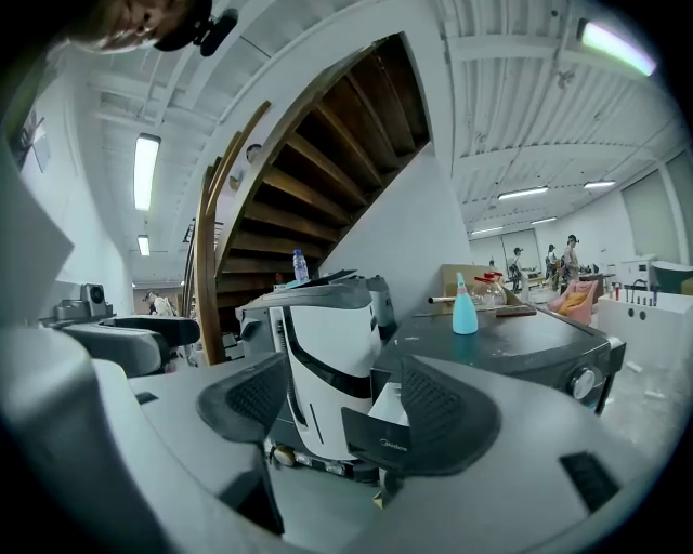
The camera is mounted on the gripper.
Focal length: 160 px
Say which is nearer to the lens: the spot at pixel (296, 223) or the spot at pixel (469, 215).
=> spot at pixel (296, 223)
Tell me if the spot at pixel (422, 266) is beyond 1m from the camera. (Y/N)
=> Y.
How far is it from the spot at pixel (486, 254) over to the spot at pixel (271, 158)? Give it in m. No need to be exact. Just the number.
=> 6.2
